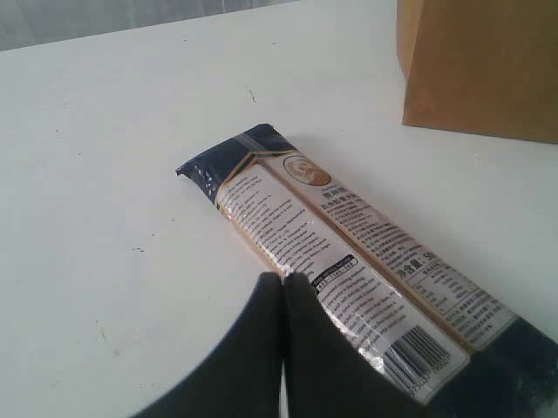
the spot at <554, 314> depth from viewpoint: 24.9 cm
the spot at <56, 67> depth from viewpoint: 57.2 cm
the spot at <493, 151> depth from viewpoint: 36.7 cm
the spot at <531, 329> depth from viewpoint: 21.8 cm
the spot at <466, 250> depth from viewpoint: 29.0 cm
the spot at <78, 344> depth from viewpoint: 26.0 cm
